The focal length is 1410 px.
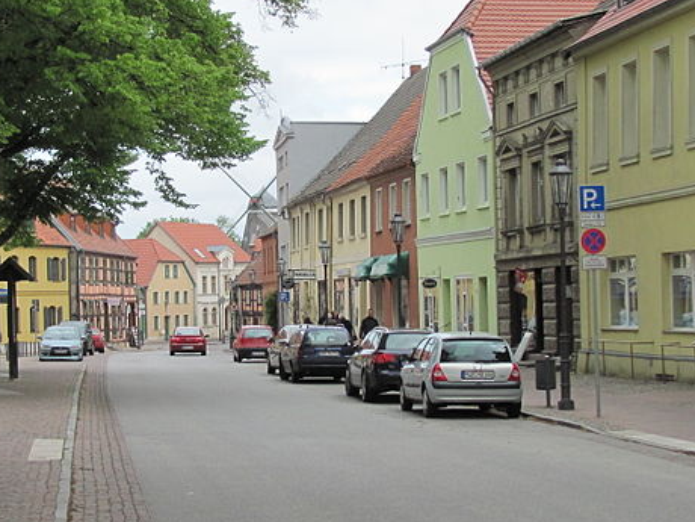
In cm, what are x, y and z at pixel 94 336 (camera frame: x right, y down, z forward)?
(-1414, 422, 7820)

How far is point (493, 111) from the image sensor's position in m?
42.5

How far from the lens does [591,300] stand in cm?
3515

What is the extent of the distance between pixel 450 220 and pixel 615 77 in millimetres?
14721

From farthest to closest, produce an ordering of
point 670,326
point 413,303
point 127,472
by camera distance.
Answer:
point 413,303 → point 670,326 → point 127,472

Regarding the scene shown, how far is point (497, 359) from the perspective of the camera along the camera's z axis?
23.7 m

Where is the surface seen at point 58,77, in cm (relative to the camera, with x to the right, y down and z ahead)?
(-564, -357, 2732)

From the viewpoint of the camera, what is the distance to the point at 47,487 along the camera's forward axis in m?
13.9

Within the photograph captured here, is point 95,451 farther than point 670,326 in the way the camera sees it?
No

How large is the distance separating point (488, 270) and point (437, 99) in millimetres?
7825

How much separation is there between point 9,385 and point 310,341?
305 inches

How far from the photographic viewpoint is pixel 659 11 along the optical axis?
98.6 ft

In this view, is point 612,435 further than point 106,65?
No

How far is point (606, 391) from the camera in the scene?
94.8 feet

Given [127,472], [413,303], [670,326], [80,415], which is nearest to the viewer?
[127,472]

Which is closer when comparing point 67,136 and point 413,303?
point 67,136

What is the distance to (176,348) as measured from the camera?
72.0m

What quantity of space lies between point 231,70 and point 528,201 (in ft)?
36.9

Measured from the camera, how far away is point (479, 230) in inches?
1743

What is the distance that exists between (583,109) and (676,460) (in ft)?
63.5

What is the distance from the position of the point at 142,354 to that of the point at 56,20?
49.7m

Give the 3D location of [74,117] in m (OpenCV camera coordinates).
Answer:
(-5.62, -2.96, 28.86)

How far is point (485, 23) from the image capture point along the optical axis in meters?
45.2
